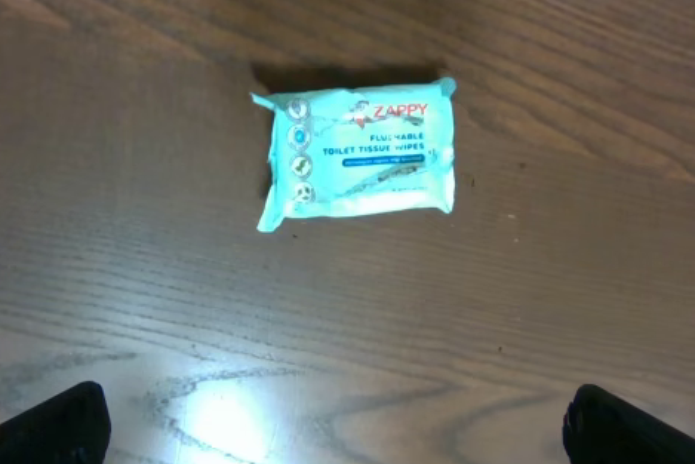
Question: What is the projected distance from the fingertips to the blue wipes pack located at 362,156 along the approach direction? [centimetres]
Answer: Roughly 19.7 cm

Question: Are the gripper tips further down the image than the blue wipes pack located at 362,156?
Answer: Yes

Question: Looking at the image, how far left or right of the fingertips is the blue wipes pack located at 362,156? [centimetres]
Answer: Right: 1.7 cm

